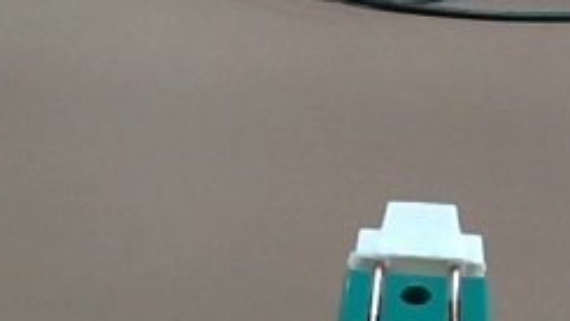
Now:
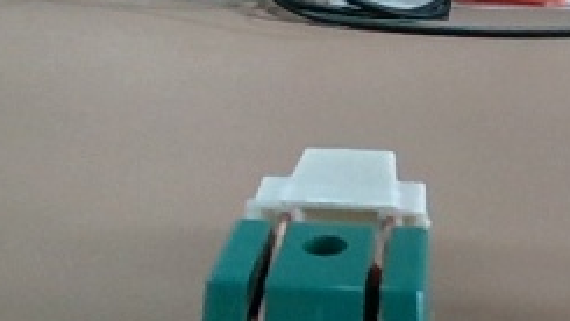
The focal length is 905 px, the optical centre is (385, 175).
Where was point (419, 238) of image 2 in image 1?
[481, 287]
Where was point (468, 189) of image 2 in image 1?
[498, 193]
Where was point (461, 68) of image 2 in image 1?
[485, 58]
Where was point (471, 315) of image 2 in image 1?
[506, 315]
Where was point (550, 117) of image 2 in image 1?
[564, 115]
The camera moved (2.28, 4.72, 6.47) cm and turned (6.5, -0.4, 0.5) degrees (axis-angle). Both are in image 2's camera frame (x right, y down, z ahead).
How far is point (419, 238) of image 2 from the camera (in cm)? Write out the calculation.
Same point in image 1: (481, 287)
Lens distortion: small
Corrected for the turn = (481, 287) rotated by (-6.5, 0.4, -0.5) degrees = (491, 392)
Disparity in y = 392 − 238 = 154 px
Pixels from centre = 392 − 175 = 217 px
Depth = (focal length × move down − pixels from centre × move ahead) ÷ disparity = (905 × 4.72 − 217 × 6.47) ÷ 154 = (4271.6 − 1403.99) ÷ 154 = 2867.61 ÷ 154 = 18.6 cm
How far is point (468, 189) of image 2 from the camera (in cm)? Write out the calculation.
Same point in image 1: (498, 193)
Lens distortion: small
Corrected for the turn = (498, 193) rotated by (-6.5, 0.4, -0.5) degrees = (506, 295)
Disparity in y = 295 − 189 = 106 px
Pixels from centre = 295 − 175 = 120 px
Depth = (focal length × move down − pixels from centre × move ahead) ÷ disparity = (905 × 4.72 − 120 × 6.47) ÷ 106 = (4271.6 − 776.4) ÷ 106 = 3495.2 ÷ 106 = 33.0 cm
